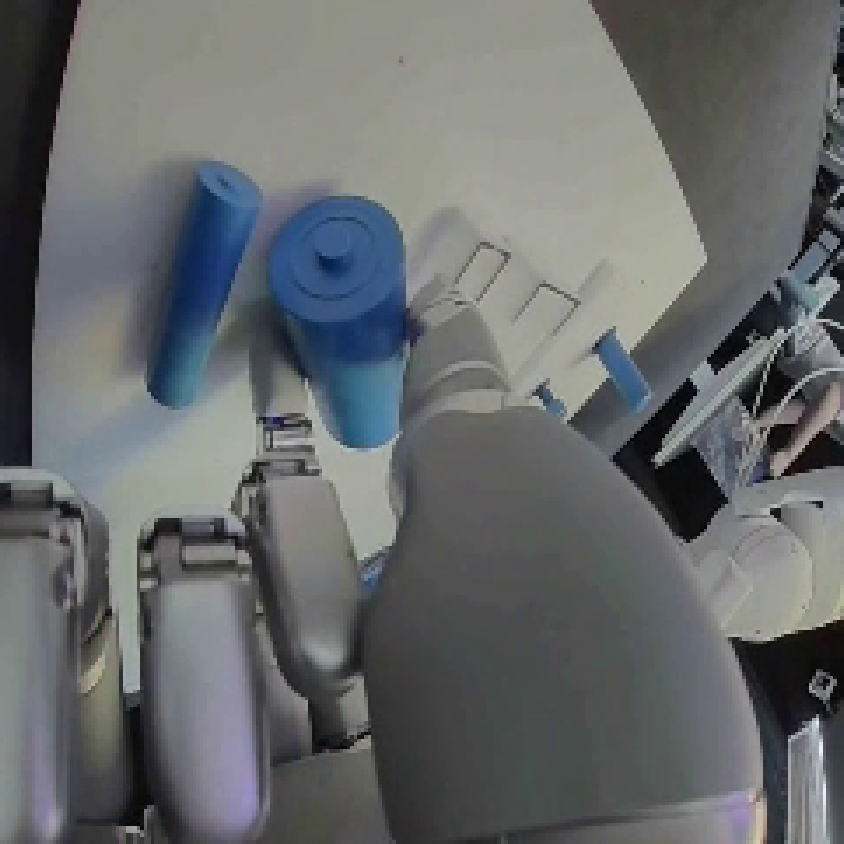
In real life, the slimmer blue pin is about 2 inches long.
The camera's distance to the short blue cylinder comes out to 4 inches.
